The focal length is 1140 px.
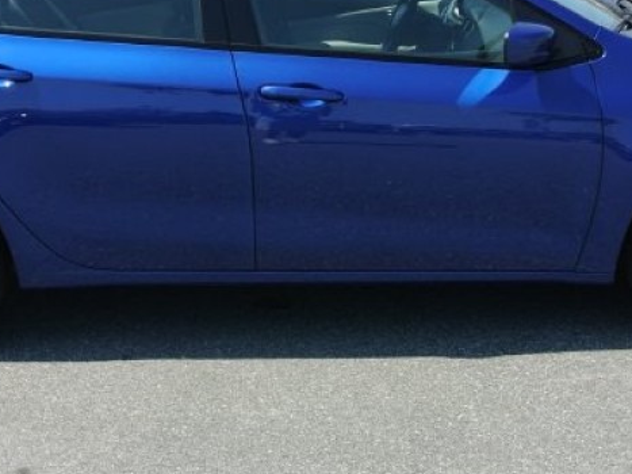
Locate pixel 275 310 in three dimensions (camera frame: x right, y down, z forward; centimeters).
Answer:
(-16, 30, 463)

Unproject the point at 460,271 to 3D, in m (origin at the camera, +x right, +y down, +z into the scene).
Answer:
(0.53, 0.13, 4.21)

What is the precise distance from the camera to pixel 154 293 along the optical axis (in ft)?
16.0

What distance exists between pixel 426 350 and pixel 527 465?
84 centimetres

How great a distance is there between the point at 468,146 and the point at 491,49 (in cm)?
37

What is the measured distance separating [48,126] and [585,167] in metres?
1.90

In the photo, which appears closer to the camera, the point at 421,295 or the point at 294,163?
the point at 294,163

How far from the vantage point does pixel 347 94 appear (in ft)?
13.0

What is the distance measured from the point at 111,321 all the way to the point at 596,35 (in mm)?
2164

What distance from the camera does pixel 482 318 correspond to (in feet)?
14.9

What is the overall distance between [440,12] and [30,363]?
1974 mm

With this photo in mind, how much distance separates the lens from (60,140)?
401 centimetres

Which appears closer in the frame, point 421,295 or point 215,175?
point 215,175

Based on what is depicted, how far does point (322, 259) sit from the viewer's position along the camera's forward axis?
13.7 feet

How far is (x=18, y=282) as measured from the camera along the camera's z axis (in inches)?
168

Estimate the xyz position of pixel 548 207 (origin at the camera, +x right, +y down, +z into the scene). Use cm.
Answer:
(83, -11, 410)

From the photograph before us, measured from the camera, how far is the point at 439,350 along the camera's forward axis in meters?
4.27

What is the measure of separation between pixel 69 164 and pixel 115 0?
63 cm

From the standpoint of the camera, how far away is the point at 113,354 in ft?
14.1

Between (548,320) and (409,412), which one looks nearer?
(409,412)

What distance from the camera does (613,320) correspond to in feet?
14.8
